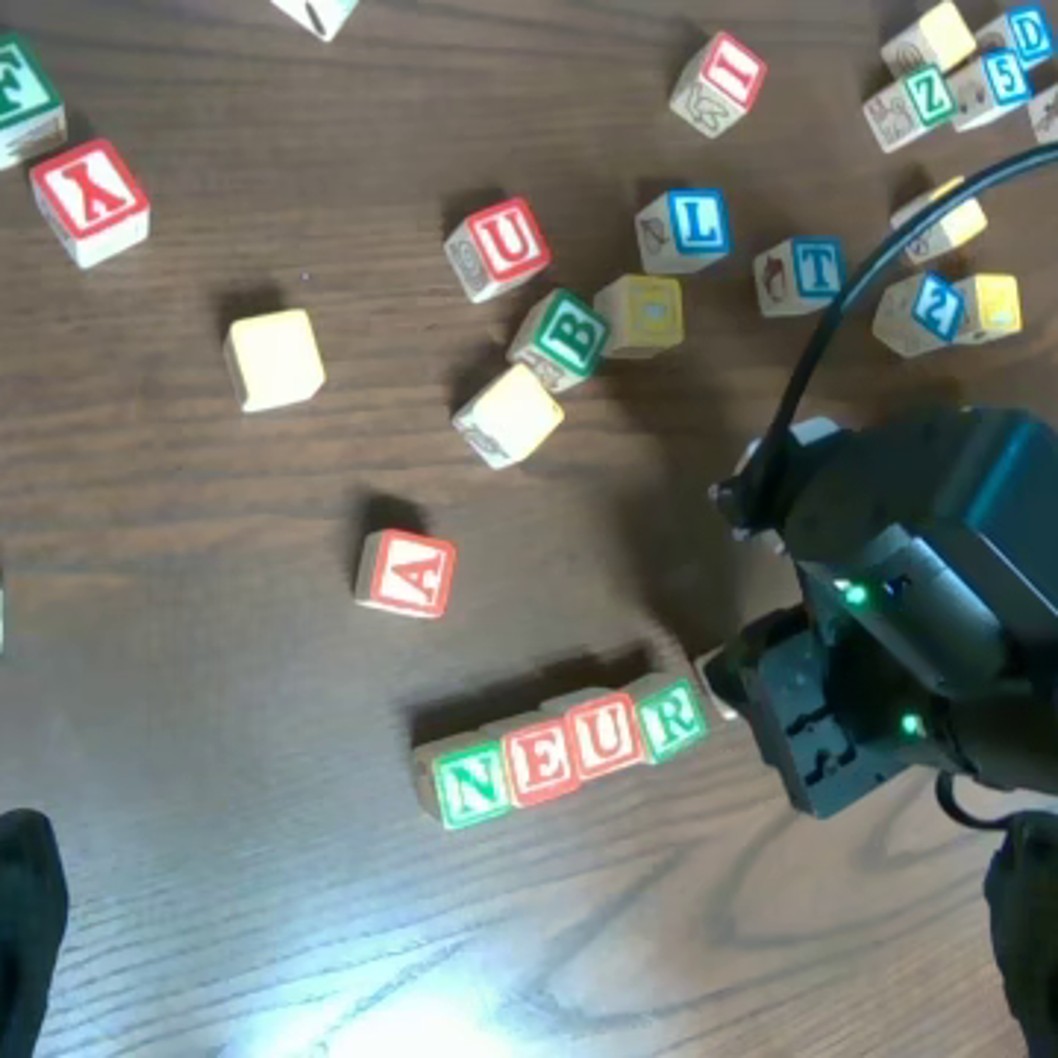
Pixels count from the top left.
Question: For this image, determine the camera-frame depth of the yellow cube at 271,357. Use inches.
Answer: It's roughly 14 inches from the lens.

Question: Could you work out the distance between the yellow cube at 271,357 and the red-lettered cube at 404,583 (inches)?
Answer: About 4 inches.

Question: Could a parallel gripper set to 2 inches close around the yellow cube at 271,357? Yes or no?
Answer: yes

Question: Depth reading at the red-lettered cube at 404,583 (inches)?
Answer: About 15 inches.

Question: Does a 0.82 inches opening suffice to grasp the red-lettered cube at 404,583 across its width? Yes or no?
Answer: no

